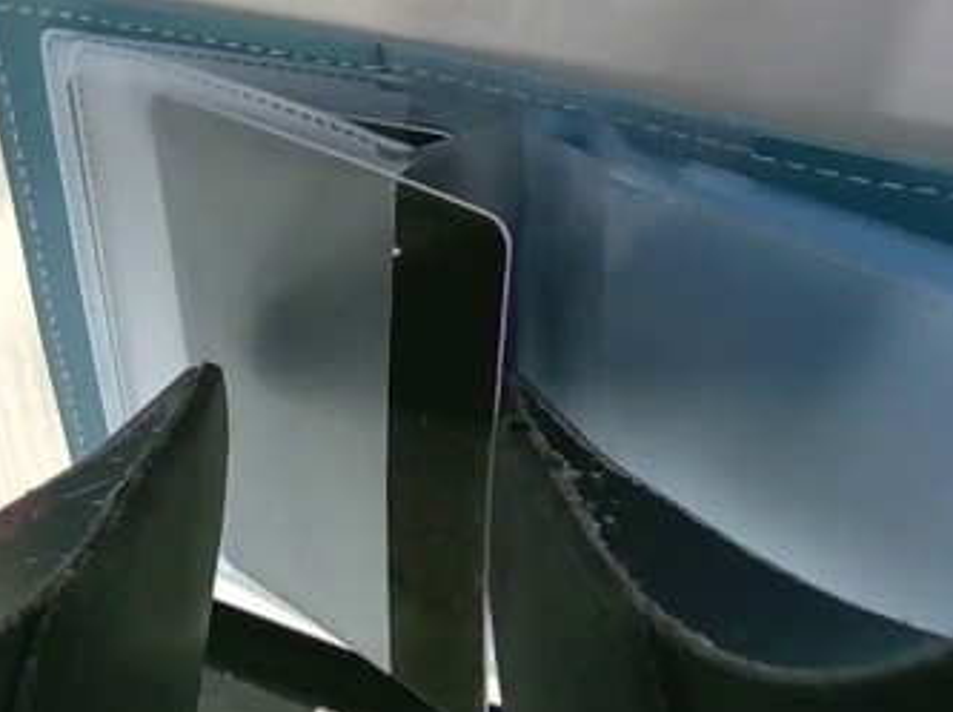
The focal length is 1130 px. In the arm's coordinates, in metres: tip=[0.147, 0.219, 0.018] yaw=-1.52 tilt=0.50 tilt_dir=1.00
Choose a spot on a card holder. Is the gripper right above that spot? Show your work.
Card holder: at (937, 398)
Spot straight below the gripper: (352, 387)
Error right in the image ≈ 0.066 m
Error up in the image ≈ 0.024 m
Image right, in the arm's axes = (cos(yaw), sin(yaw)) = (cos(-1.52), sin(-1.52)) = (0.051, -0.999)
Image up, in the arm's axes = (-sin(yaw), cos(yaw)) = (0.999, 0.051)
Move = error right * image right + error up * image up = 0.066 * (0.051, -0.999) + 0.024 * (0.999, 0.051) = (0.027, -0.065) m
New position = tip + move = (0.147, 0.219) + (0.027, -0.065) = (0.174, 0.154) m
Length of the move = sqrt(0.027^2 + (-0.065)^2) = 0.070 m
Lined up (within 0.02 m)? 0.070 >= 0.02, so no
